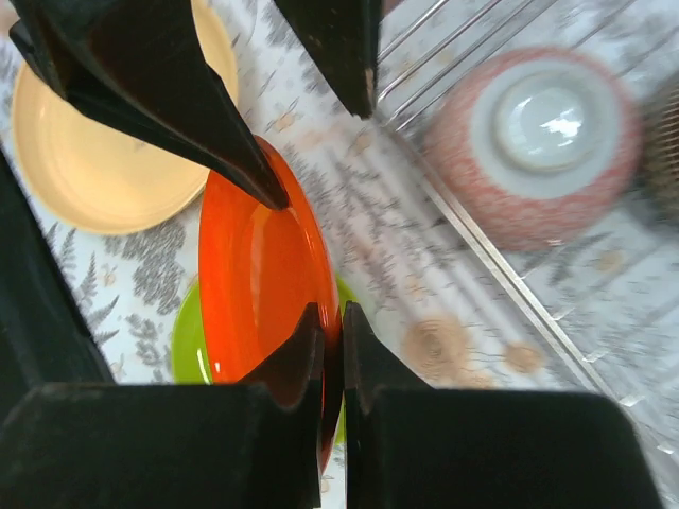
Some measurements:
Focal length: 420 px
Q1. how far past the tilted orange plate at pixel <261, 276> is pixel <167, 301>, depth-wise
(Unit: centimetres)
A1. 14.3

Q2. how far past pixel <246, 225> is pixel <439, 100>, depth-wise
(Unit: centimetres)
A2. 10.1

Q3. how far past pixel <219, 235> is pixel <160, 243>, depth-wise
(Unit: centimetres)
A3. 13.5

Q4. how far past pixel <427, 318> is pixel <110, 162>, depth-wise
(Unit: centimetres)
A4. 5.3

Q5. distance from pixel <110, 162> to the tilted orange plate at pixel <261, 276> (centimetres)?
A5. 23.1

